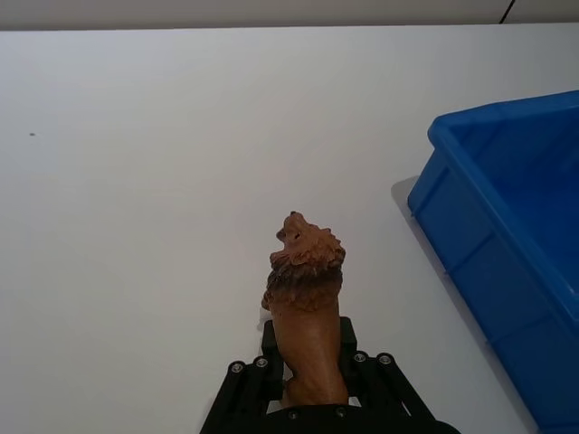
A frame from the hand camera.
Let me know the depth of the spot at (12, 173). I need it in centimetres. Answer: 22.9
Tell me how much more distant the blue box located at (470, 245) is than the reddish-brown doll located at (307, 308). I need it in centimetres. Answer: 4.4
Estimate depth: the spot at (42, 217). I need it in centimetres. Answer: 21.3
Let me know the depth of the spot at (286, 110). I need it in centimetres. Answer: 30.0
Depth to the spot at (202, 270), please. I need it in centimetres. Answer: 20.9
How far from the camera would you say the spot at (136, 278) is in centimetres? Answer: 20.1
So how far is the reddish-brown doll located at (307, 308) from the blue box located at (470, 245) in centimetres? Answer: 10.7
